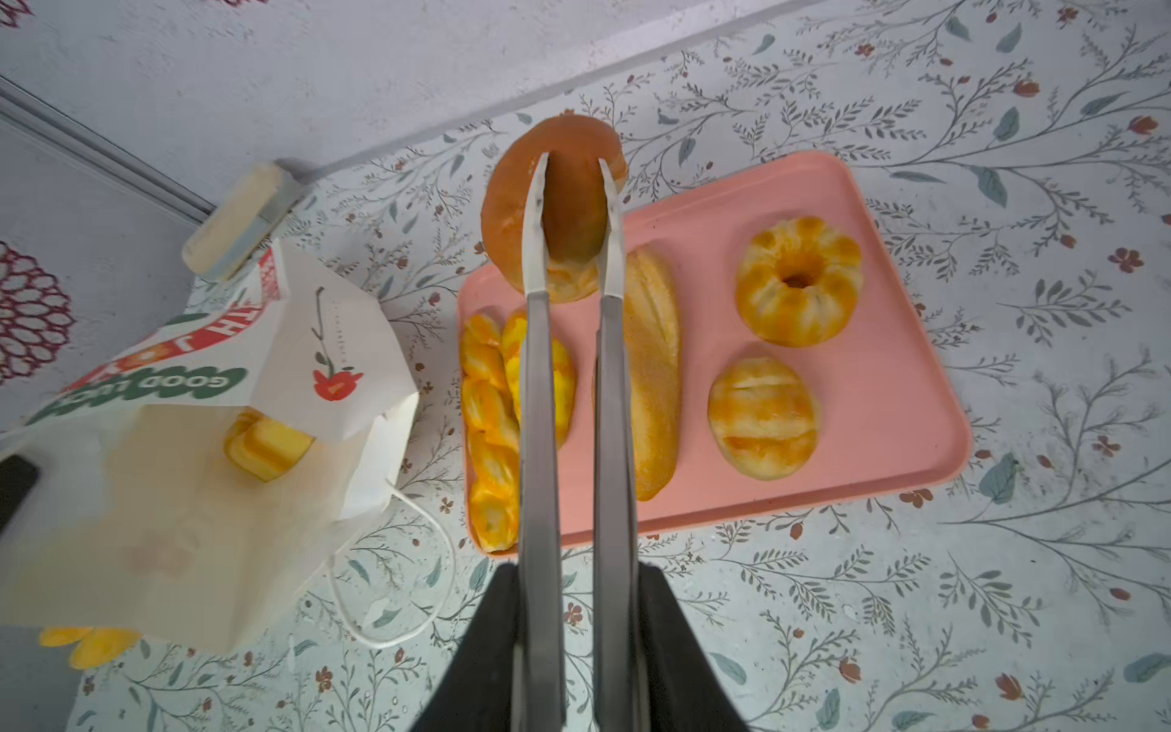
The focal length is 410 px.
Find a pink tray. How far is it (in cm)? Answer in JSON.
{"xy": [896, 433], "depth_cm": 28.7}
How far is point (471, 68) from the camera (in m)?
0.513
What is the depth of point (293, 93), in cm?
52.7
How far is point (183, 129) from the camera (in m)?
0.565
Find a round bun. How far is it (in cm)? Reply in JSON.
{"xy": [799, 278], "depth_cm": 30.6}
